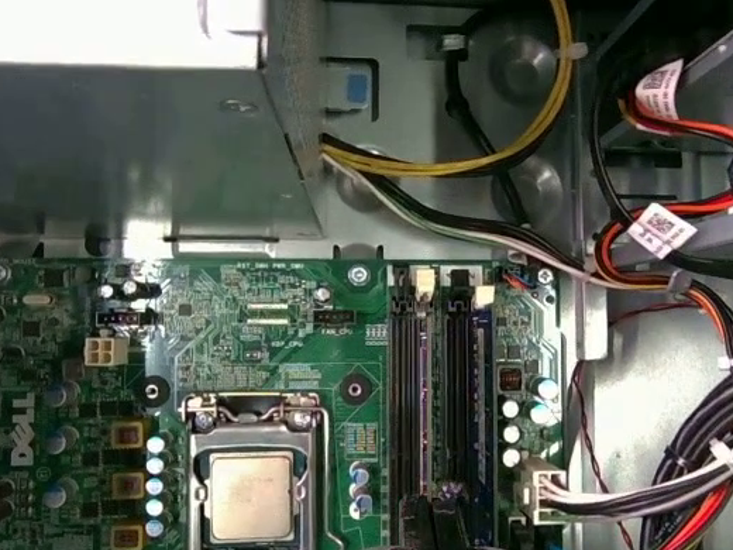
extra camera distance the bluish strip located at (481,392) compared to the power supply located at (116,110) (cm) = 10.7
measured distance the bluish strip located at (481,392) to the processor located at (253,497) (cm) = 9.1
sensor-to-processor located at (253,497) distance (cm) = 20.2
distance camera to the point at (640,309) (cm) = 22.9
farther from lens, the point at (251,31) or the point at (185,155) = point at (185,155)
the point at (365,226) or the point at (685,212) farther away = point at (365,226)
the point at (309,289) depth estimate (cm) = 21.5
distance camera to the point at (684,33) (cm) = 16.2
